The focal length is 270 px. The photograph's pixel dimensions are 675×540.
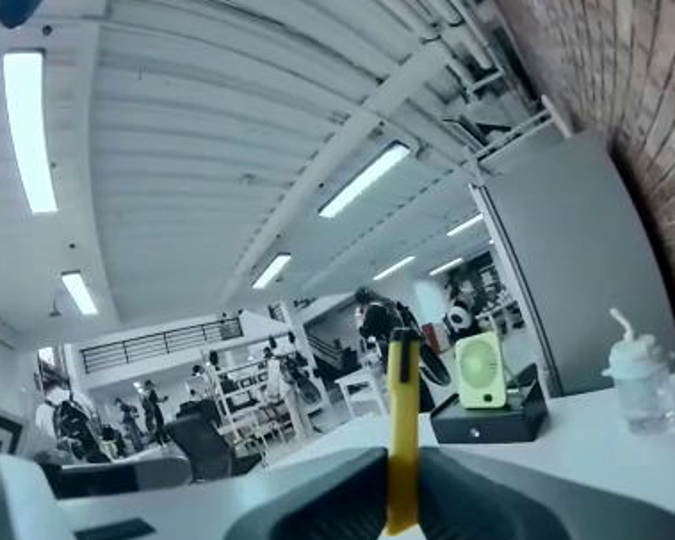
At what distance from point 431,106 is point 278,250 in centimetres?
295.7

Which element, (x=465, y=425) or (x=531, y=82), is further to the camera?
(x=531, y=82)

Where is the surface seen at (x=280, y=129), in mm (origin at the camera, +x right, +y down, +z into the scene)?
(-508, -1178, 2255)

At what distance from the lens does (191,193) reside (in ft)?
8.529

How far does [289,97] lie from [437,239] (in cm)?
329.4

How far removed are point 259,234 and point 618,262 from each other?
3.630 meters

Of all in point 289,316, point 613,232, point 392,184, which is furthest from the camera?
point 289,316

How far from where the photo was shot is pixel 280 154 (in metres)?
2.532

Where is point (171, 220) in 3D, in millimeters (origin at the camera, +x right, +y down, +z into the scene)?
(-1769, -557, 2834)

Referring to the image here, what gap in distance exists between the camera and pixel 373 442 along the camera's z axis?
71.7cm

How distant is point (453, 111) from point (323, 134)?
1183 millimetres

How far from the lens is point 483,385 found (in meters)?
0.481

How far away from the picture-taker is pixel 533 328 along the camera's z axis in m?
0.851

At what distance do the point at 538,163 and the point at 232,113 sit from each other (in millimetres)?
2059

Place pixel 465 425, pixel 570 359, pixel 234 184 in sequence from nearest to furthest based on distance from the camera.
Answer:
pixel 465 425 → pixel 570 359 → pixel 234 184

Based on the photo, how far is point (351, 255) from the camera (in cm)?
471.3

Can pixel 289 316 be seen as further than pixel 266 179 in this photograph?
Yes

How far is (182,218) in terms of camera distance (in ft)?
9.441

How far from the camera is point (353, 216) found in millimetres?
4107

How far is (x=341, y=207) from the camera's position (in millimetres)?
2954

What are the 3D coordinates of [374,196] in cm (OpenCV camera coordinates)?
(49.0, -101.8, 372.8)

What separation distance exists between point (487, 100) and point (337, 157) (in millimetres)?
1384

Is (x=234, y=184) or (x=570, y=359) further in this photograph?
(x=234, y=184)
